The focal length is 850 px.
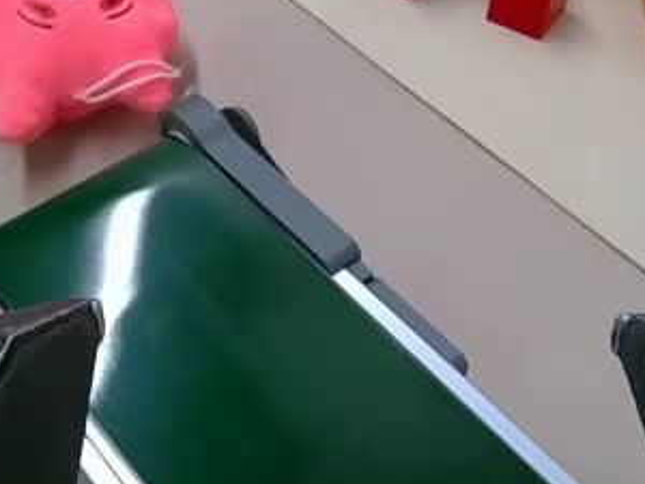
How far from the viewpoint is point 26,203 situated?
35.1 cm

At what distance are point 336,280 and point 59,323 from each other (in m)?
0.169

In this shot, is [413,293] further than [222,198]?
Yes

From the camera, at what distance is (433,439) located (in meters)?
0.221

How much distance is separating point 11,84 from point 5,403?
304 millimetres

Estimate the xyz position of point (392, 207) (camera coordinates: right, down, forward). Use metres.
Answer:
(0.029, -0.015, 0.358)

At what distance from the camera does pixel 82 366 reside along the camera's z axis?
9.4 centimetres

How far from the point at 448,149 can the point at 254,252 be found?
0.151 meters

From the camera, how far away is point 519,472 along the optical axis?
0.215m

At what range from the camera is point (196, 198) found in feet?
0.887

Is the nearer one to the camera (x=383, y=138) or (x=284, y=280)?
(x=284, y=280)

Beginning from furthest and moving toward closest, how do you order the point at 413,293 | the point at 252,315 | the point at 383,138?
the point at 383,138 → the point at 413,293 → the point at 252,315

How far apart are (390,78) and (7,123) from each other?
6.92 inches

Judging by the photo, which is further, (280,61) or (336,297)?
(280,61)

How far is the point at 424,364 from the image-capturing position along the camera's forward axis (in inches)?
9.25

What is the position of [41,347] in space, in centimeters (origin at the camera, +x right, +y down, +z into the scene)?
(-2.6, 1.0, 7.8)

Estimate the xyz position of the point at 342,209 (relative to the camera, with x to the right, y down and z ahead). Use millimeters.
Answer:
(9, -14, 356)

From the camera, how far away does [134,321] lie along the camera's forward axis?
24.1cm

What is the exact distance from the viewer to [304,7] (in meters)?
0.441

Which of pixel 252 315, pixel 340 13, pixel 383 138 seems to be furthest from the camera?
pixel 340 13

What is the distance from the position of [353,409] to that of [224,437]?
0.035m

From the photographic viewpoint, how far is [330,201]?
0.360 meters

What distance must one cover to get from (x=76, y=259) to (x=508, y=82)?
236mm
